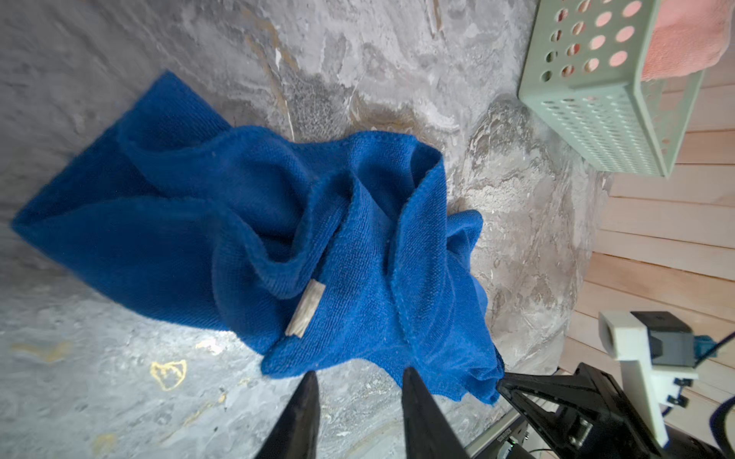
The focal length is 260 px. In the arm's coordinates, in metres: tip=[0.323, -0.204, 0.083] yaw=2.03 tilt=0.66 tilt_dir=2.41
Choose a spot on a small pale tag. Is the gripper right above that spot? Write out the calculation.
Small pale tag: at (303, 314)
Going straight down, the gripper lands at: (321, 344)
Error right in the image ≈ -0.006 m
Error up in the image ≈ 0.015 m
Image right, in the arm's axes = (cos(yaw), sin(yaw)) = (cos(2.03), sin(2.03)) = (-0.443, 0.896)
Image up, in the arm's axes = (-sin(yaw), cos(yaw)) = (-0.896, -0.443)
Move = error right × image right + error up × image up = -0.006 × (-0.443, 0.896) + 0.015 × (-0.896, -0.443) = (-0.011, -0.012) m
Target = tip + move = (0.323, -0.204) + (-0.011, -0.012) = (0.312, -0.216) m
Length of the move = √((-0.011)² + (-0.012)²) = 0.016 m
Lined up (within 0.02 m)? 0.016 < 0.02, so yes
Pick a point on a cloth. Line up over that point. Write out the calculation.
Cloth: at (278, 222)
Going straight down, the gripper lands at: (321, 344)
Error right in the image ≈ -0.008 m
Error up in the image ≈ 0.050 m
Image right, in the arm's axes = (cos(yaw), sin(yaw)) = (cos(2.03), sin(2.03)) = (-0.443, 0.896)
Image up, in the arm's axes = (-sin(yaw), cos(yaw)) = (-0.896, -0.443)
Move = error right × image right + error up × image up = -0.008 × (-0.443, 0.896) + 0.050 × (-0.896, -0.443) = (-0.041, -0.029) m
Target = tip + move = (0.323, -0.204) + (-0.041, -0.029) = (0.282, -0.233) m
Length of the move = √((-0.041)² + (-0.029)²) = 0.050 m
Lined up already (within 0.02 m)? 0.050 ≥ 0.02, so no
